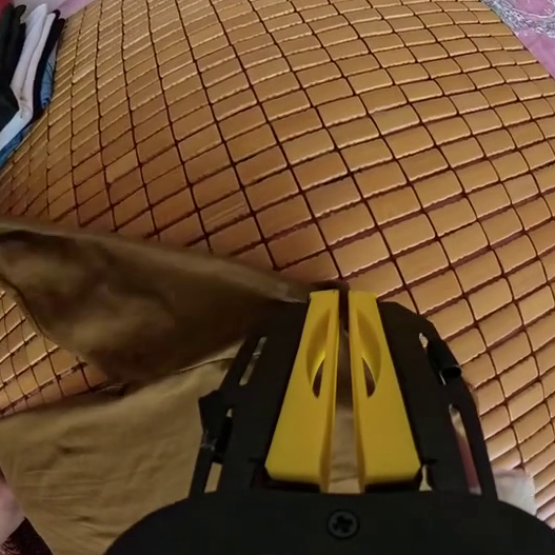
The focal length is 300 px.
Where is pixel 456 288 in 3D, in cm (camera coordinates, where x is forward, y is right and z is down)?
(18.9, 13.0, 0.7)

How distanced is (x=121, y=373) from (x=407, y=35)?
40.7 centimetres

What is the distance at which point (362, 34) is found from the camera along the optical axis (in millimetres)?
226

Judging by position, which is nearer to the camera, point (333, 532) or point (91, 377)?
point (333, 532)

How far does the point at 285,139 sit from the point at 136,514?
362 millimetres

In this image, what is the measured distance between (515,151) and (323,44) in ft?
0.666

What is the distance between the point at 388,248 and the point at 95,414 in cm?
28.3

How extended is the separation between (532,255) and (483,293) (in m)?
0.059

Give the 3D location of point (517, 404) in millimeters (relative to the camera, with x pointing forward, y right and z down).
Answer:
(171, 188, 103)

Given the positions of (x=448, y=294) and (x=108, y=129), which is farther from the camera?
(x=108, y=129)

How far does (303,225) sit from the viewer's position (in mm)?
213

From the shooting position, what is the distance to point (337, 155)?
215 millimetres

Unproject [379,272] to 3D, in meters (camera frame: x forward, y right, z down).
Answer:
(0.200, 0.072, -0.004)

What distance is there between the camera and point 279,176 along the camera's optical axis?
220 mm

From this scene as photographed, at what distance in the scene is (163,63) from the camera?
25.9 cm

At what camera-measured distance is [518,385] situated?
172 mm

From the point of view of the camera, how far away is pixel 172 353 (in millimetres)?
219

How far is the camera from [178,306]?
0.221 metres

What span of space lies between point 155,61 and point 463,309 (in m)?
0.378

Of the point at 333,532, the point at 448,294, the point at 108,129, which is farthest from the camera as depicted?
the point at 108,129

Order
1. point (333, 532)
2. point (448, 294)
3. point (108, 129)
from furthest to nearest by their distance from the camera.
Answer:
1. point (108, 129)
2. point (448, 294)
3. point (333, 532)

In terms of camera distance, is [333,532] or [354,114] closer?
[333,532]

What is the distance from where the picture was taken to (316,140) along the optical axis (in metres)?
0.219
